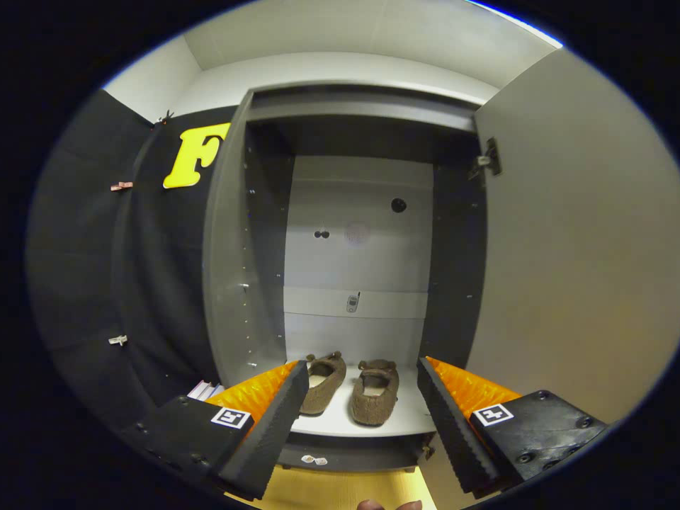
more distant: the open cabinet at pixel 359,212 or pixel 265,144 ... The open cabinet at pixel 359,212
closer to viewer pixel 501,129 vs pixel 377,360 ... Pixel 501,129
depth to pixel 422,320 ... 0.50 meters
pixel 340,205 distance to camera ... 0.51 meters
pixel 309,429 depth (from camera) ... 0.26 meters
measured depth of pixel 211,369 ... 0.63 meters
